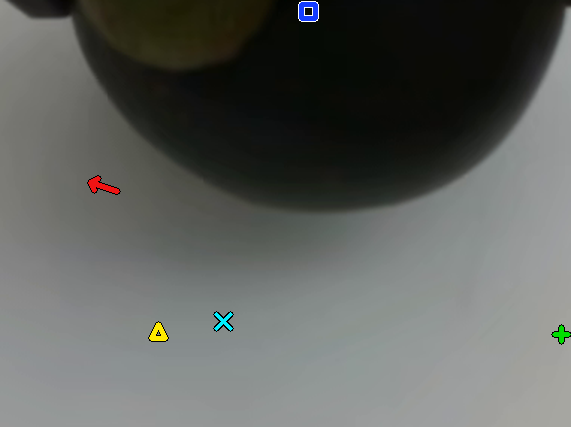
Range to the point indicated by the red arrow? 158 mm
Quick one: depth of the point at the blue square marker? 97 mm
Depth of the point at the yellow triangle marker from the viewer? 153 mm
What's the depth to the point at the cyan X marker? 153 mm
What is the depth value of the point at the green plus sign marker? 152 mm
